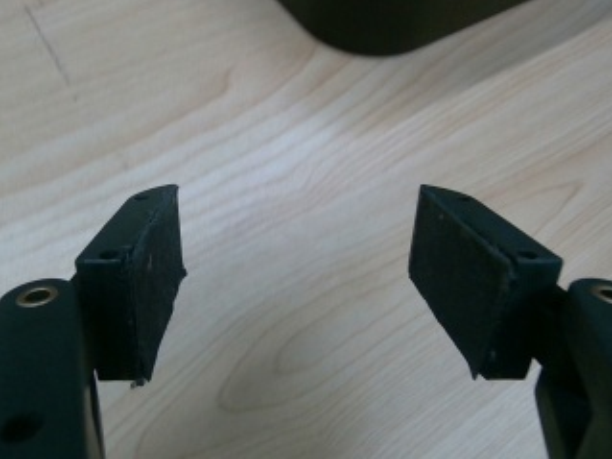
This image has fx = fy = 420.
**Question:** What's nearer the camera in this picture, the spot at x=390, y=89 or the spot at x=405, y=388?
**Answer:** the spot at x=405, y=388

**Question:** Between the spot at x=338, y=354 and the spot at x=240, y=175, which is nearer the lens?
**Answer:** the spot at x=338, y=354

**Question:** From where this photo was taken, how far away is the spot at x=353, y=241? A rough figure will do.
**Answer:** 17cm

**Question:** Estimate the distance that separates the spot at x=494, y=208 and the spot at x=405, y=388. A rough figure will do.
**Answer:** 9cm

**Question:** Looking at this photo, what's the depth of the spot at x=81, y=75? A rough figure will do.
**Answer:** 19cm

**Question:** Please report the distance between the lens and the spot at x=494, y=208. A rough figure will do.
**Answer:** 18cm

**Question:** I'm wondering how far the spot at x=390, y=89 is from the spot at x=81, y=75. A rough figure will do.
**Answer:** 15cm

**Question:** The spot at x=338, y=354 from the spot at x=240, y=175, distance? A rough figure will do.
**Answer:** 8cm

